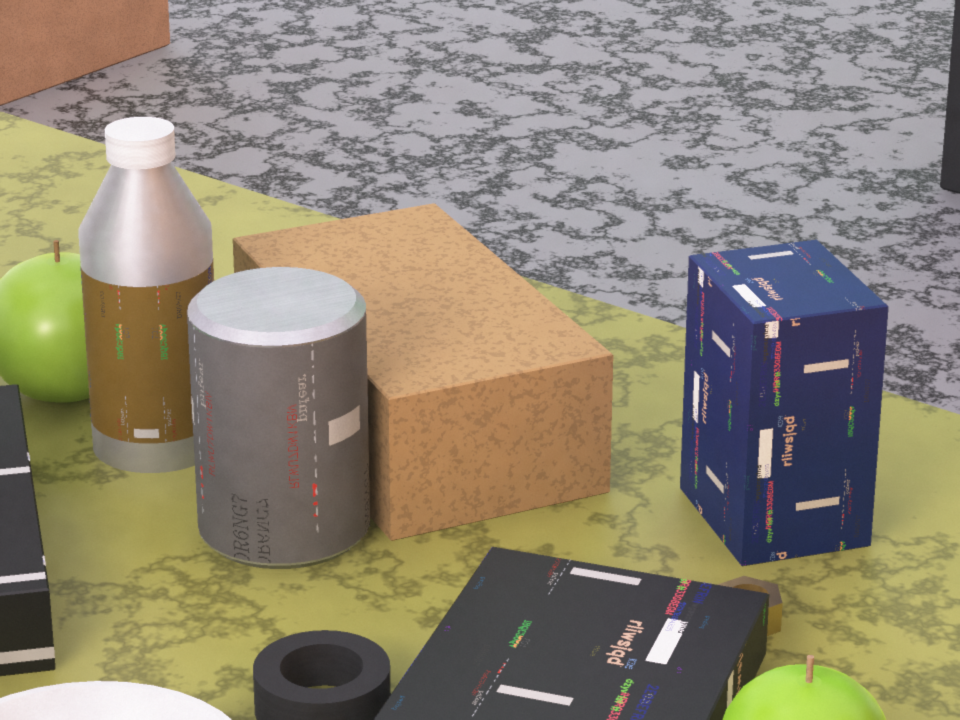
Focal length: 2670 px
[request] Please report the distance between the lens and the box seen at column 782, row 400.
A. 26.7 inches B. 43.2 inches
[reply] B. 43.2 inches
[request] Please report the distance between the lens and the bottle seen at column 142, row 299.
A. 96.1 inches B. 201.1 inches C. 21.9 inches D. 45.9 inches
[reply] D. 45.9 inches
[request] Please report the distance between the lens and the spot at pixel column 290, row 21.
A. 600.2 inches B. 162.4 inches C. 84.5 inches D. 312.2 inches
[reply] B. 162.4 inches
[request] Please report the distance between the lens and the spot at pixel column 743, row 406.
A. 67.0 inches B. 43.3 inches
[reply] B. 43.3 inches
